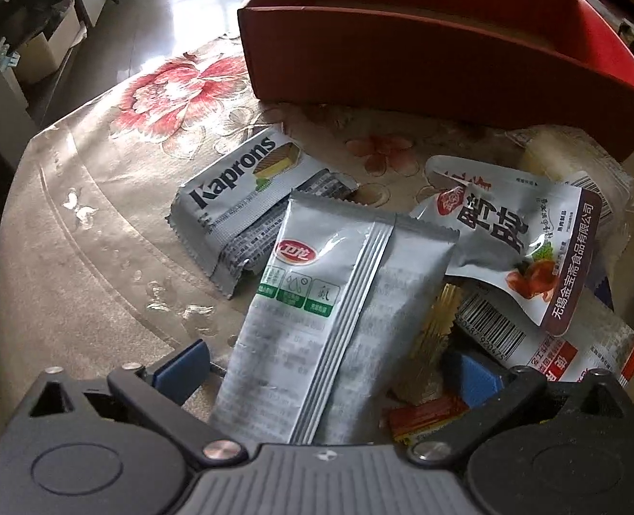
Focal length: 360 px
### camera to the grey Weilong packet near (324, 307) distance pls
12.6 cm

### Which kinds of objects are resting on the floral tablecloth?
Food packets and a red box

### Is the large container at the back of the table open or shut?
Open

### Does the point at (500, 24) appear deeper in the image than the point at (574, 371)?
yes

### Which has the larger depth value, the red box near (448, 72) or the point at (197, 39)?
the point at (197, 39)

### Identify whichever of the point at (142, 212) and the point at (238, 421) lies farther from the camera.
the point at (142, 212)

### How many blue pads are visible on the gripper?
Two blue pads

